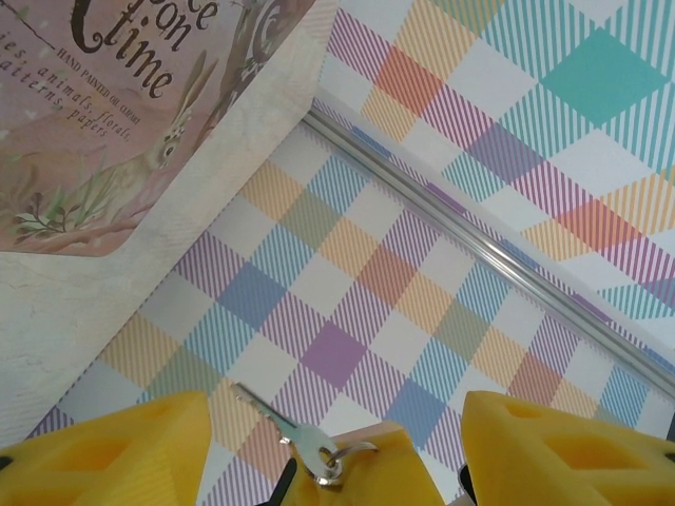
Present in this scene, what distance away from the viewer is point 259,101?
49.8 cm

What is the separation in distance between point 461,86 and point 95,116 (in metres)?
0.525

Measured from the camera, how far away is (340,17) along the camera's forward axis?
567mm

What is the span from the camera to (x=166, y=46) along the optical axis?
0.131 metres

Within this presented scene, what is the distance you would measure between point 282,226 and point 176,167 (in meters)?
0.561

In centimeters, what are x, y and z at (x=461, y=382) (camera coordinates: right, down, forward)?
(23.9, 23.5, 75.7)

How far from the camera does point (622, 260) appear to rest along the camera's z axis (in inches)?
25.26

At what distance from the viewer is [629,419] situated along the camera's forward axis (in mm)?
806

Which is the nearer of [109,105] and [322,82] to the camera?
[109,105]

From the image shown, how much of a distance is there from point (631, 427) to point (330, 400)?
0.604 meters

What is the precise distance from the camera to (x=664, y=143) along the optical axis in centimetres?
45.4

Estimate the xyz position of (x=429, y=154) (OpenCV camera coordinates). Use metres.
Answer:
(0.168, -0.171, 0.706)

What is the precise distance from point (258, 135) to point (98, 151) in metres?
0.463

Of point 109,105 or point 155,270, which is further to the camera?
point 155,270

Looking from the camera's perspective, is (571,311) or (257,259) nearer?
(257,259)

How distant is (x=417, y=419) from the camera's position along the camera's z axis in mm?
726

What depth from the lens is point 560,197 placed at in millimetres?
608

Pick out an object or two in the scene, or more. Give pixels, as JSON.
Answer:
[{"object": "thin grey key", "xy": [280, 423]}]
